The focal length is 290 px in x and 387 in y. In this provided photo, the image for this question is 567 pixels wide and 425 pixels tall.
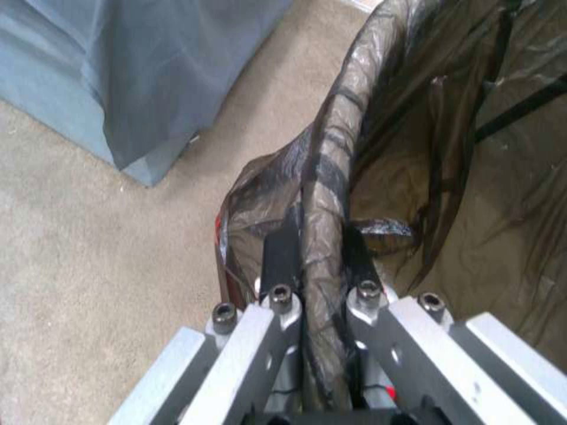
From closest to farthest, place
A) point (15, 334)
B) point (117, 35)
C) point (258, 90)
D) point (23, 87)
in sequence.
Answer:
point (117, 35)
point (15, 334)
point (23, 87)
point (258, 90)

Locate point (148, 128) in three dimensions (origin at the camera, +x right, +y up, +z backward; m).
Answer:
(-0.185, 0.088, -0.395)

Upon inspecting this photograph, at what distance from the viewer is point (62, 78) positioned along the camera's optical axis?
0.428 meters

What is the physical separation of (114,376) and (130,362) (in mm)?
23

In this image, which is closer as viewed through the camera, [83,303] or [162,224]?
[83,303]

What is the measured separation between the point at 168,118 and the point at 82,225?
0.791 ft

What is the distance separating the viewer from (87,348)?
429 mm

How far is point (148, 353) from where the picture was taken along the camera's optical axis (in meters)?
0.438

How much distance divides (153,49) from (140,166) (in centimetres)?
21.9

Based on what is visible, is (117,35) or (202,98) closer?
(117,35)

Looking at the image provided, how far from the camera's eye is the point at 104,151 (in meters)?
0.529

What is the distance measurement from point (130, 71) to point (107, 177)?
278mm

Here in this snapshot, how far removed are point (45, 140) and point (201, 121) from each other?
1.106 feet

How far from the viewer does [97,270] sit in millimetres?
479

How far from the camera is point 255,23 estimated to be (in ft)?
1.885

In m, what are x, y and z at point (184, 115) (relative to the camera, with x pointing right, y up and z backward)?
(-0.150, 0.111, -0.436)

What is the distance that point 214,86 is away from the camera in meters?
0.481

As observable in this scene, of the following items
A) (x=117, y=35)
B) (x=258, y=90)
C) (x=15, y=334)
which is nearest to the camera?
(x=117, y=35)

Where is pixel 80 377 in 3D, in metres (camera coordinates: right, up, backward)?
(-0.291, -0.173, -0.411)

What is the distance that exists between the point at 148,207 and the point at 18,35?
24.9 centimetres

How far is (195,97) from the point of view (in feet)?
1.440

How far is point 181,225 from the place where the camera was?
53.5cm
